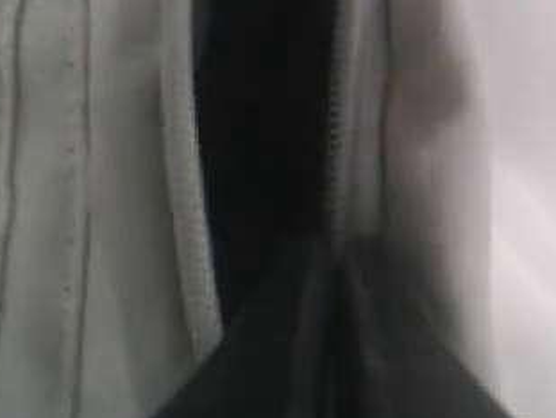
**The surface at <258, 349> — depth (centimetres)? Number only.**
8.9

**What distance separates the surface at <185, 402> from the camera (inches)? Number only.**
3.2

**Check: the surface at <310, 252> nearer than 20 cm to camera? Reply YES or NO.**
YES

